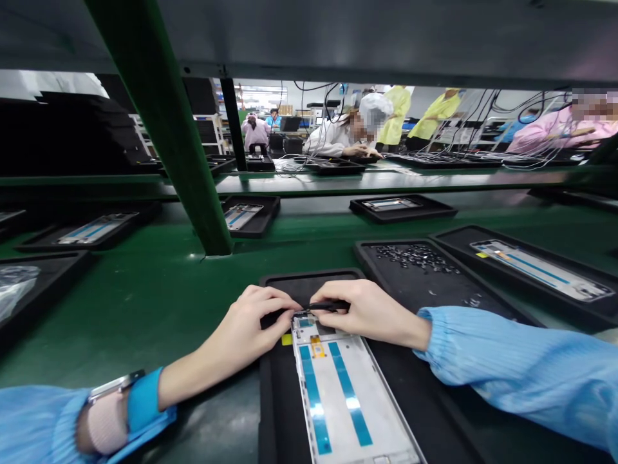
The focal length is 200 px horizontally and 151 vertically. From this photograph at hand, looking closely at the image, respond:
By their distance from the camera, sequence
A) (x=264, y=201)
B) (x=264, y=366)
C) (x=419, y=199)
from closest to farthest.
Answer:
1. (x=264, y=366)
2. (x=264, y=201)
3. (x=419, y=199)

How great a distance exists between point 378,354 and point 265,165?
987mm

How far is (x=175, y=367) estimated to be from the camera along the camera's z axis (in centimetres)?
17.0

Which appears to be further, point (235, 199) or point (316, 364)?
point (235, 199)

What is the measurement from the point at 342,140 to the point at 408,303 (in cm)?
136.8

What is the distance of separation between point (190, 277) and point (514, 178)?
1751mm

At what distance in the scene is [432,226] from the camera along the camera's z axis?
50.0cm

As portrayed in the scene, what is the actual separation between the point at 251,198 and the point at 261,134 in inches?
157.18

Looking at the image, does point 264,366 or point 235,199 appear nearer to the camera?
point 264,366

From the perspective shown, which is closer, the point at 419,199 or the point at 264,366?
the point at 264,366

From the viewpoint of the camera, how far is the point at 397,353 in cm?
21.9

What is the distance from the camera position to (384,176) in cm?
377.0

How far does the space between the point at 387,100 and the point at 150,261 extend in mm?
1398

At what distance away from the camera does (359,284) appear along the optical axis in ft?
0.718

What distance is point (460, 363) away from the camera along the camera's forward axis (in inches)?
6.78

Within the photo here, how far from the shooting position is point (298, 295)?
0.277m

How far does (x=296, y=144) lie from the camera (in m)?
3.088

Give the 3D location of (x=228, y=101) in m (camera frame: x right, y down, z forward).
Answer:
(-0.292, -0.627, 0.699)

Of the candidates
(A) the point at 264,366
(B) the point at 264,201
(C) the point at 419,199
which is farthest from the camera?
(C) the point at 419,199

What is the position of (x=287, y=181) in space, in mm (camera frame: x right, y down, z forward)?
(-103, -307, 916)

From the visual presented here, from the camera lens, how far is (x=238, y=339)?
182 millimetres

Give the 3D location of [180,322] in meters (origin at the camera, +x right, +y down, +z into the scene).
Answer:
(-0.162, 0.149, 0.244)

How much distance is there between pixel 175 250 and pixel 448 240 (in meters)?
0.545
